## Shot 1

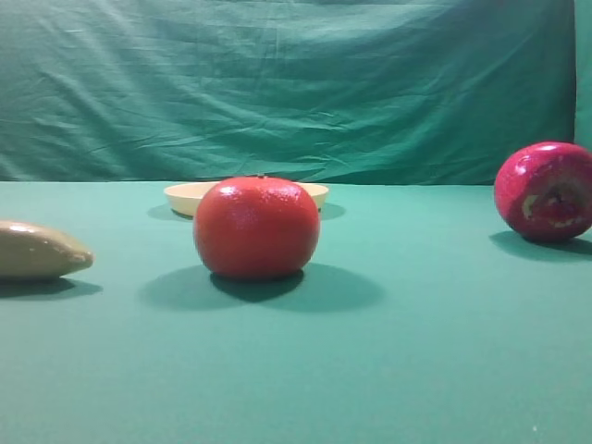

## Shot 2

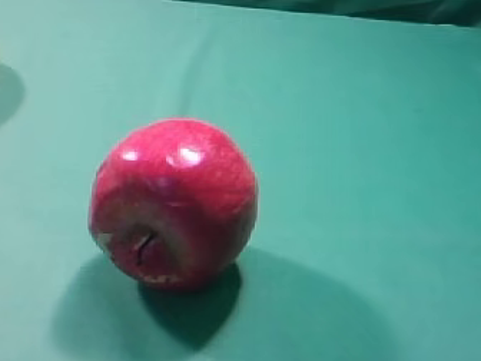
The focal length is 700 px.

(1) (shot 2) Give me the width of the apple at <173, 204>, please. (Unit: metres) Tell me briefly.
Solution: Around 0.078 m, I'd say.
